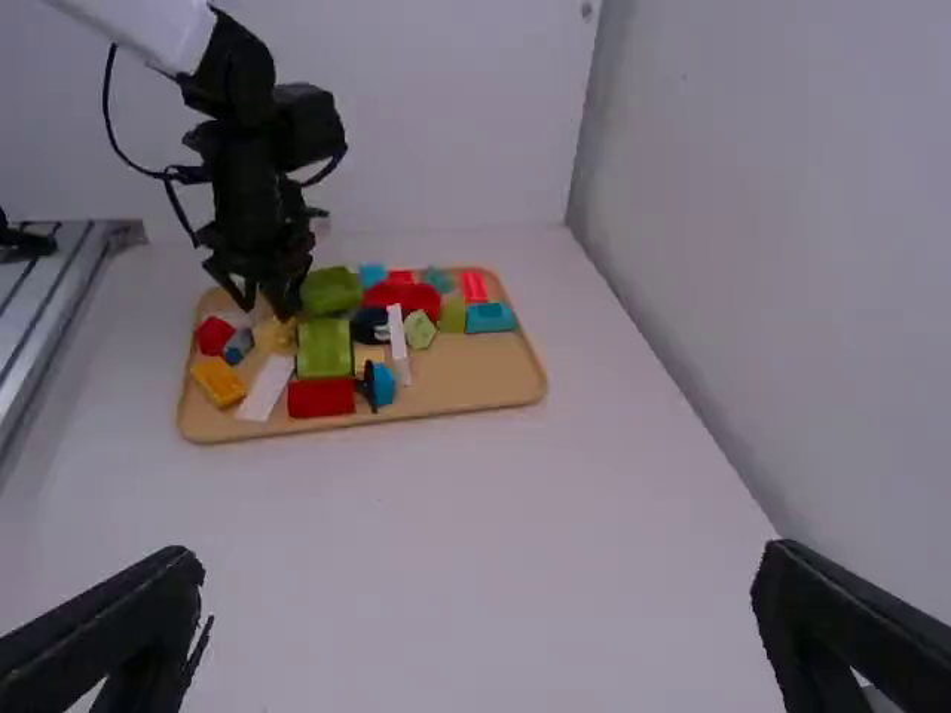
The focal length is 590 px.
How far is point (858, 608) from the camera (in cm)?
7.0
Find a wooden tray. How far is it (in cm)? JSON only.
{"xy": [470, 372], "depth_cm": 65.0}
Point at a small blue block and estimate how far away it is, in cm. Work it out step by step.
Pixel: (486, 318)
Edge pixels: (467, 318), (514, 318)
Span in pixels = 514 − 467 = 47 px
Actual span ≈ 5.8 cm
Depth = focal length × actual span ÷ span in pixels = 590 × 5.8 ÷ 47 = 72.8 cm
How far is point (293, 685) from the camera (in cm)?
39.8
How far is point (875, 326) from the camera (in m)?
0.437
